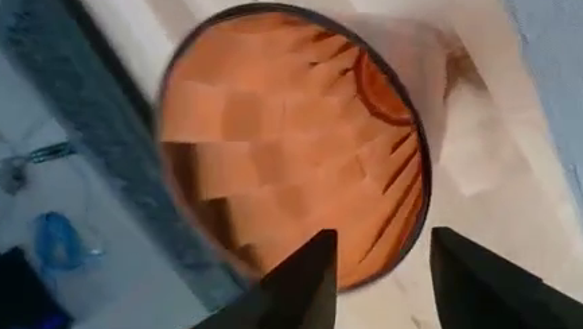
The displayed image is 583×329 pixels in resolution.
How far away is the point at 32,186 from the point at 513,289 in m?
2.231

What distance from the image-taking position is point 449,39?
236mm

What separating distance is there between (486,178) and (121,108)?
0.900 feet

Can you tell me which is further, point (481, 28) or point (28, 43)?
point (28, 43)

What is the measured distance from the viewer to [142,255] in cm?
183.9

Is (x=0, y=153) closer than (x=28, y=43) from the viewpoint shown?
No

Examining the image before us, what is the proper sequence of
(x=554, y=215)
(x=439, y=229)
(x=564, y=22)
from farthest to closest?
(x=554, y=215)
(x=564, y=22)
(x=439, y=229)

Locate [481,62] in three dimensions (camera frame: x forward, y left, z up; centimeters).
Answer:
(23.1, -10.5, 5.7)

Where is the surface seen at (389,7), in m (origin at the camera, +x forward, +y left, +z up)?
(0.245, -0.056, 0.090)

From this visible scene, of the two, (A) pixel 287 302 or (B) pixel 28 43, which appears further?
(B) pixel 28 43

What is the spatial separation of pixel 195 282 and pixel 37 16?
0.478 metres

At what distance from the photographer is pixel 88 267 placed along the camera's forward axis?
2049 mm

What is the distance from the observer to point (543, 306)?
6.1 cm

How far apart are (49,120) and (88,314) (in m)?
0.988

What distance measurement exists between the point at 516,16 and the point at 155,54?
248mm

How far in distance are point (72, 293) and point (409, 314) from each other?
2.245m

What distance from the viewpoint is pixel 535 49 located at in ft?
0.709

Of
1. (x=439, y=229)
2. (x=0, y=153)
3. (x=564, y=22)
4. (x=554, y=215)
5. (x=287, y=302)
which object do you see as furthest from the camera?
(x=0, y=153)

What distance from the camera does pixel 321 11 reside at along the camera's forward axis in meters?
0.265

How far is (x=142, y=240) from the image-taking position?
1804 mm

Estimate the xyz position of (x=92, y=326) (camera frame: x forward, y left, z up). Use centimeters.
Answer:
(224.0, 96.0, -79.2)

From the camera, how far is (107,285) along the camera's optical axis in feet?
6.681

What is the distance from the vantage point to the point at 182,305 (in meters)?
1.845
